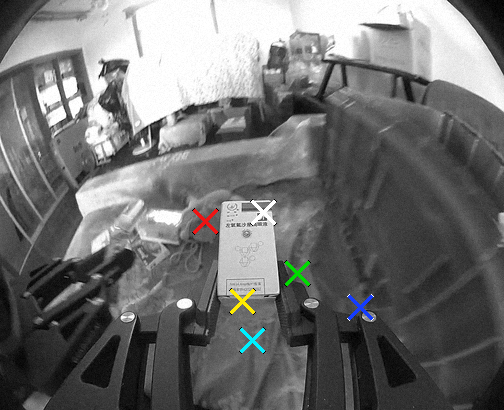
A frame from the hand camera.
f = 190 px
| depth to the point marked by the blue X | 282 millimeters |
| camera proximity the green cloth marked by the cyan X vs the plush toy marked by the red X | the green cloth |
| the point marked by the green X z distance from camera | 364 millimeters |
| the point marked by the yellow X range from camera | 98 millimeters |
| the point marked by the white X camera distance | 110 millimeters |
